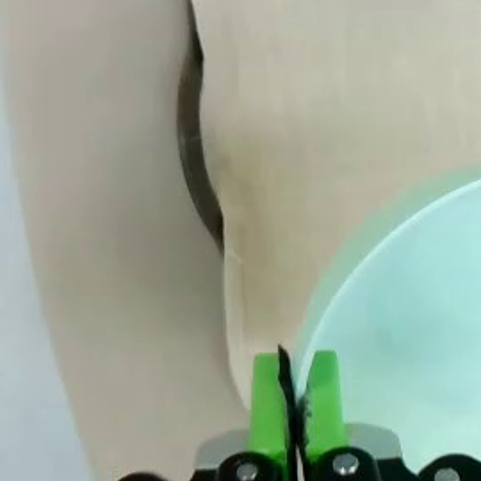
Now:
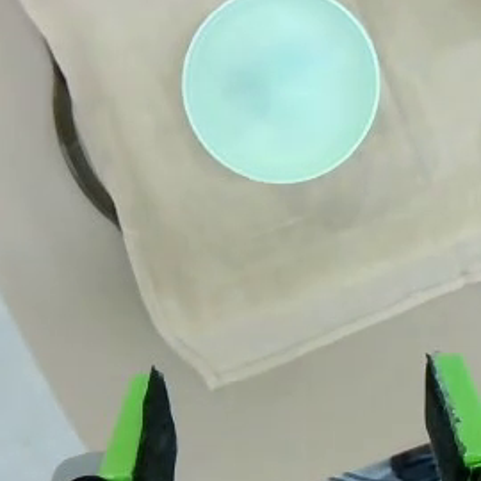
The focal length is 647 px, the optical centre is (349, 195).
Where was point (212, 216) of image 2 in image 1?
[332, 260]
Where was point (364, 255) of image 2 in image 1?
out of view
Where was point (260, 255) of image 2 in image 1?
hidden
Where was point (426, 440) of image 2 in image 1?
out of view
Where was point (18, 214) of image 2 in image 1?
[94, 202]
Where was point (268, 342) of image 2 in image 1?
hidden
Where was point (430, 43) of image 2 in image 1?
out of view
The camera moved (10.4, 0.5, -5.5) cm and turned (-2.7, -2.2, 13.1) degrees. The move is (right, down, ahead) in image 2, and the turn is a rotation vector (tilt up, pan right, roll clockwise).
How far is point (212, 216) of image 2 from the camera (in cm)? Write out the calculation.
Same point in image 1: (332, 260)
Lens distortion: small
Corrected for the turn = (332, 260) rotated by (2.7, 2.2, -13.1) degrees = (368, 229)
Disparity in x = 368 - 212 = 156 px
Pixels from centre = 368 - 349 = 19 px
Depth = (focal length · move right - pixels from centre · move ahead) / disparity = (647 · 10.4 - 19 · (-5.5)) / 156 = (6728.8 - (-104.5)) / 156 = 6833.3 / 156 = 43.8 cm
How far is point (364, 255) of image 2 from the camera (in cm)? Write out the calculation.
Same point in image 1: out of view, so can't triangulate
Estimated depth ≈ 44.1 cm
